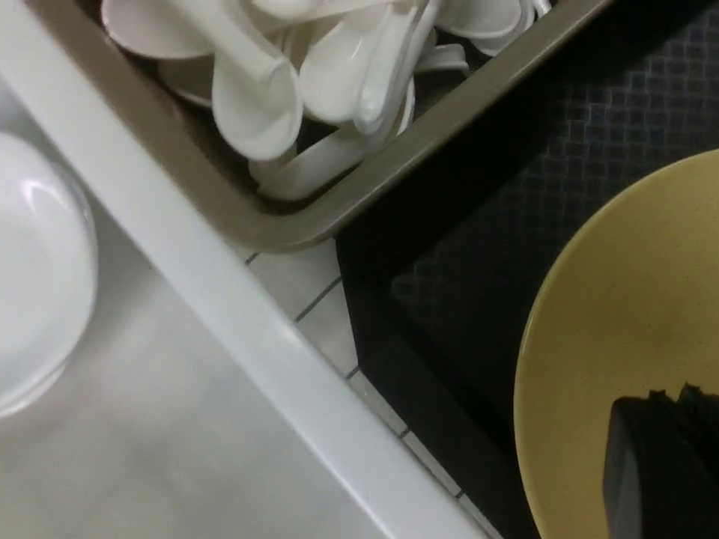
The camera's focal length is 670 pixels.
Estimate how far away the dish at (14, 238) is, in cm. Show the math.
Real size ~ 12.5 cm
Opposite edges: (14, 137), (14, 409)
Size in the image = 409 - 137 = 272 px
Depth = focal length * real size / size in the image = 670 * 12.5 / 272 = 30.8 cm
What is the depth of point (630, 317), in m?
0.320
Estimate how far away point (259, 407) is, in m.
0.338
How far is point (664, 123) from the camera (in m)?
0.373
